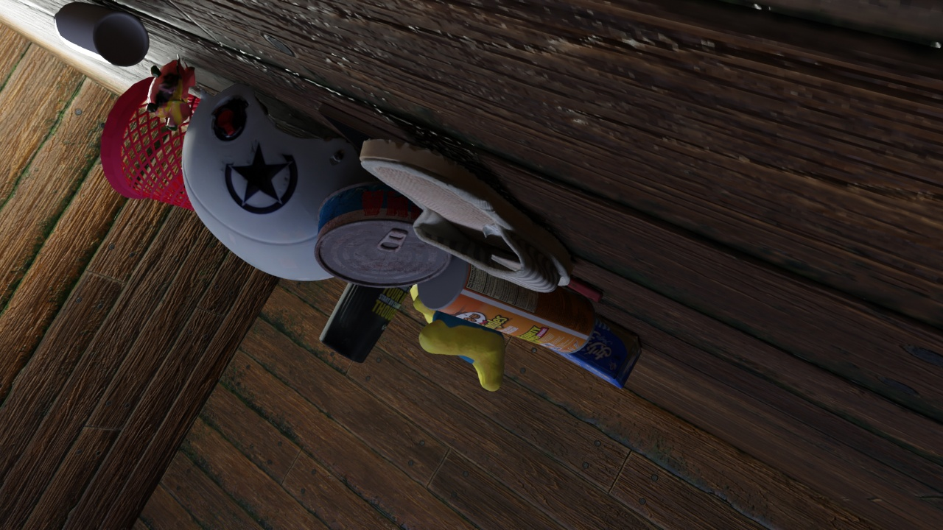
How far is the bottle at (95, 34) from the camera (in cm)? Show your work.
Opposite edges: (55, 13), (148, 50)
Physical span across the line of sight ~ 10.6 cm
Apparent span = sqrt((148 - 55)**2 + (50 - 13)**2) = 100 px
Focal length ~ 680 px
Depth = focal length * physical span / apparent span = 680 * 10.6 / 100 = 72.1 cm
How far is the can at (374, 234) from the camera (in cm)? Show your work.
Opposite edges: (314, 255), (450, 255)
Physical span across the line of sight ~ 13.2 cm
Apparent span = 450 - 314 = 136 px
Depth = focal length * physical span / apparent span = 680 * 13.2 / 136 = 66.0 cm
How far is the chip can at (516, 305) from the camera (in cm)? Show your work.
Opposite edges: (419, 283), (589, 338)
Physical span across the line of sight ~ 19.9 cm
Apparent span = sqrt((589 - 419)**2 + (338 - 283)**2) = 179 px
Depth = focal length * physical span / apparent span = 680 * 19.9 / 179 = 75.6 cm
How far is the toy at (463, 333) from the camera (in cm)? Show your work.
Opposite edges: (410, 294), (504, 351)
Physical span across the line of sight ~ 16.0 cm
Apparent span = sqrt((504 - 410)**2 + (351 - 294)**2) = 110 px
Depth = focal length * physical span / apparent span = 680 * 16.0 / 110 = 98.9 cm
